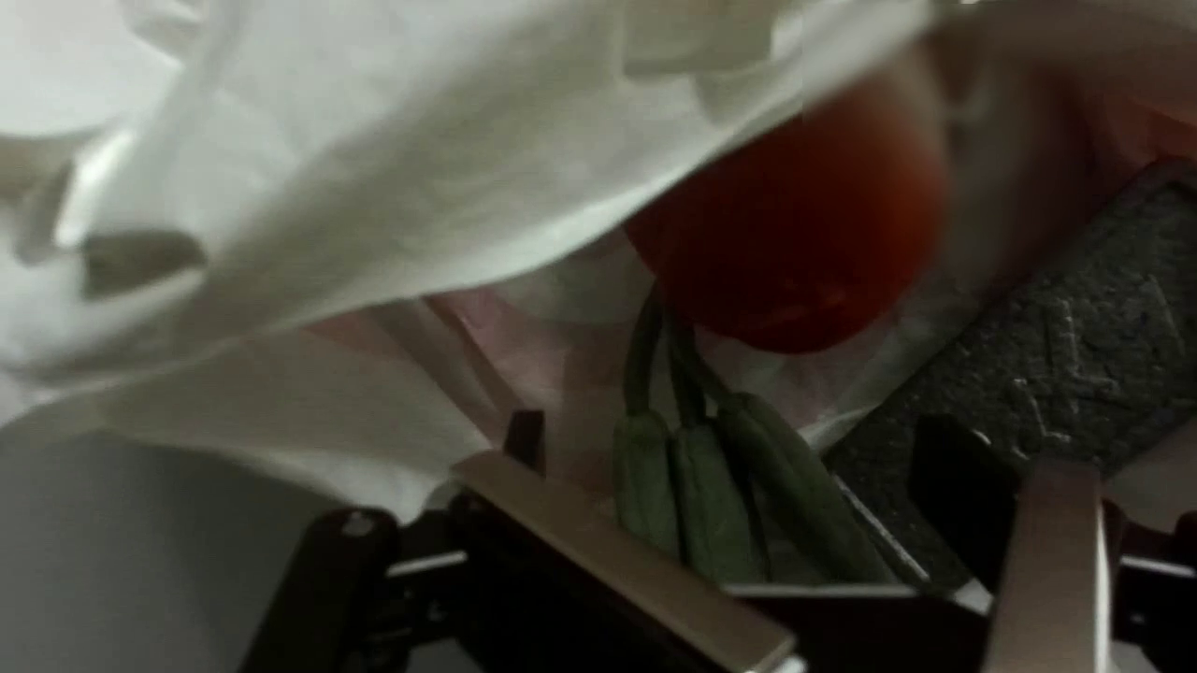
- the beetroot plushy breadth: 0.065 m
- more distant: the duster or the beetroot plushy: The duster
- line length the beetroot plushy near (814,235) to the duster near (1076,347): 0.091 m
